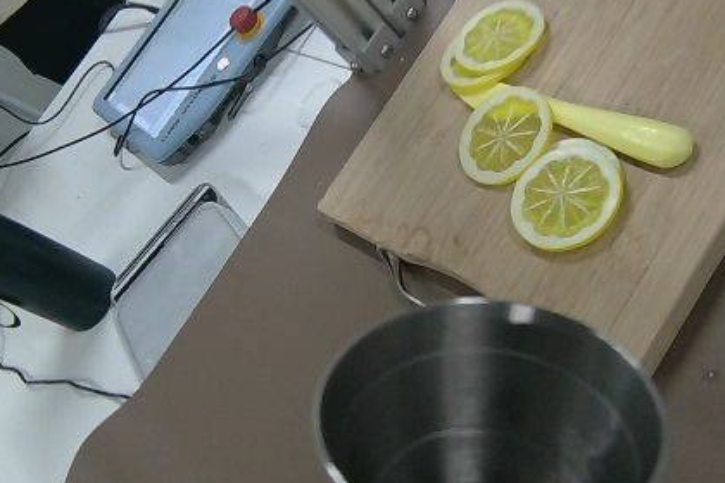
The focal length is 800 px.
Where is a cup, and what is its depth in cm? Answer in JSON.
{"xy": [515, 413], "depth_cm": 18.3}
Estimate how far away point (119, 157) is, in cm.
93.5
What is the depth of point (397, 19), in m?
0.550
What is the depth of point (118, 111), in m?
0.928
